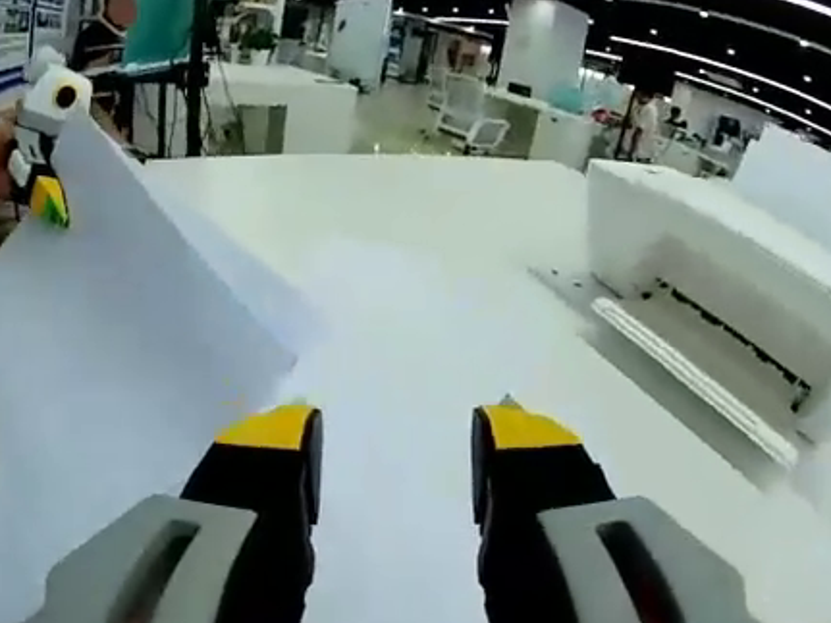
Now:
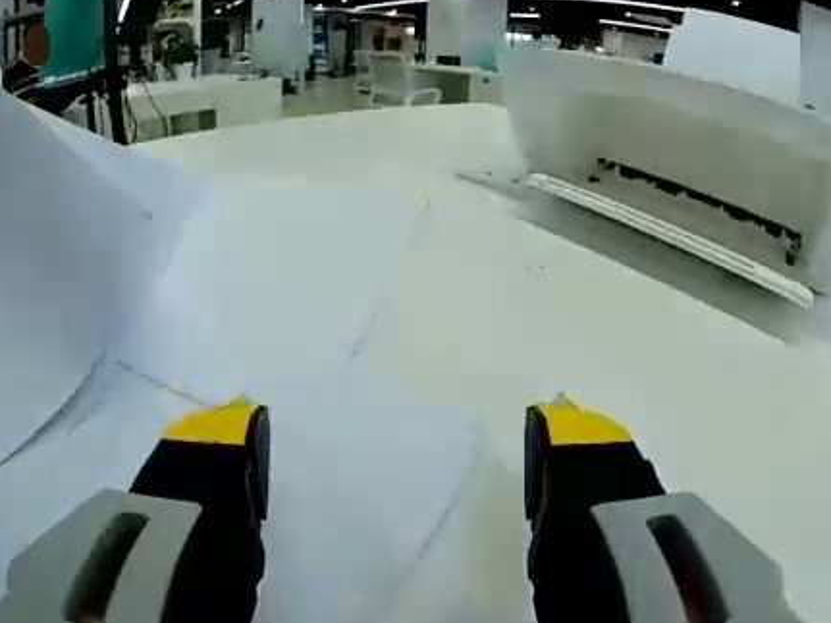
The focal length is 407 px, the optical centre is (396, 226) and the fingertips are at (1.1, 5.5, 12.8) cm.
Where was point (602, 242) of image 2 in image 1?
[642, 373]
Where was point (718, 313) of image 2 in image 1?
[715, 456]
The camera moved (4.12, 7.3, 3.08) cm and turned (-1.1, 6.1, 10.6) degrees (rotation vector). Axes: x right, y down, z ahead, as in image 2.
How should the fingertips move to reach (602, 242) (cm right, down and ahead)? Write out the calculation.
In image 1: (642, 373)
Lens distortion: too large to triangulate
Depth by eye ≈ 29.9 cm
Right of the camera ≈ 16.7 cm
Down from the camera ≈ 1.3 cm
Offset = (right, down, depth) - fingertips = (16.7, 1.3, 29.9) - (1.1, 5.5, 12.8) = (15.6, -4.2, 17.1) cm
Between the fingers? no
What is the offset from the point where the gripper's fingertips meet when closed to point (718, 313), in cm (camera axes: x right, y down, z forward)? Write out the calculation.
In image 1: (715, 456)
Lens distortion: too large to triangulate
Depth by eye ≈ 20.3 cm
Right of the camera ≈ 21.4 cm
Down from the camera ≈ 5.8 cm
Offset = (right, down, depth) - fingertips = (21.4, 5.8, 20.3) - (1.1, 5.5, 12.8) = (20.3, 0.3, 7.5) cm
Between the fingers? no
